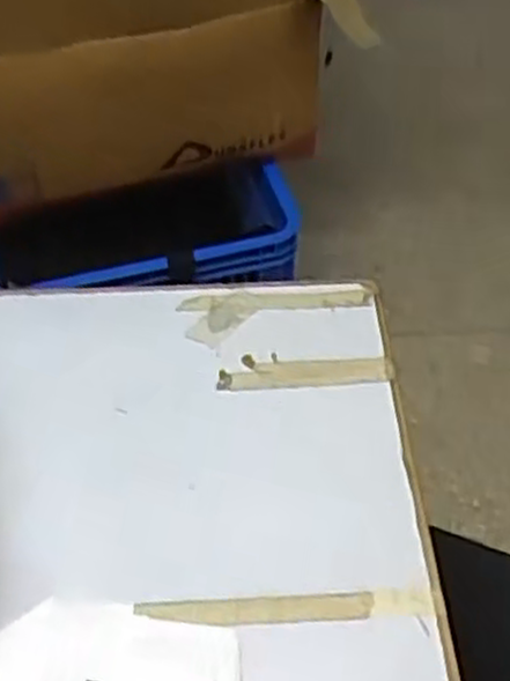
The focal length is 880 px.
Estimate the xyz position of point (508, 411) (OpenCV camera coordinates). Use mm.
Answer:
(368, 101, 1313)

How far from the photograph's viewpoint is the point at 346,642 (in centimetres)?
31.6

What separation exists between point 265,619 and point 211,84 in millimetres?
844

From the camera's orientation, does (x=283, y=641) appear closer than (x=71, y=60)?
Yes

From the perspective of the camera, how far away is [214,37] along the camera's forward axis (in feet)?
3.31

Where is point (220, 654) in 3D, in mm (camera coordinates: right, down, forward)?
(-12, 107, 308)

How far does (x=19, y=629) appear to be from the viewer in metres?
0.31

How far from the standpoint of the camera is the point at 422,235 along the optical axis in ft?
4.92

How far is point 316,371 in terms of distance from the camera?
1.277 ft

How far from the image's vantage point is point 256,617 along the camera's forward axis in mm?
321

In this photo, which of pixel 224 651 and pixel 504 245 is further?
pixel 504 245

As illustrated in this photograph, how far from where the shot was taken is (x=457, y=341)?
1.38 meters

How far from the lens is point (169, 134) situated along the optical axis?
1.09 meters

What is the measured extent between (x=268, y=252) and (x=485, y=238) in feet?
1.79

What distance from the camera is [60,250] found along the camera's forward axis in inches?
45.73

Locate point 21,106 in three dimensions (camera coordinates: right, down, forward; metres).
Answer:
(-0.266, -0.266, 0.976)

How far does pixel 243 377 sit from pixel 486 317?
108.1 centimetres

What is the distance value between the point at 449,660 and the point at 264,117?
0.90 m

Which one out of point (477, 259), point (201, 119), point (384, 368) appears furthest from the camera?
point (477, 259)

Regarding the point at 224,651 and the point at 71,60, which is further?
the point at 71,60

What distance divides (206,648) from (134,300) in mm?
168

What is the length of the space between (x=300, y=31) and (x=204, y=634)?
34.15 inches

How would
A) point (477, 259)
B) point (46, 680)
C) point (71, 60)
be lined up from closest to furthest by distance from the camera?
point (46, 680), point (71, 60), point (477, 259)
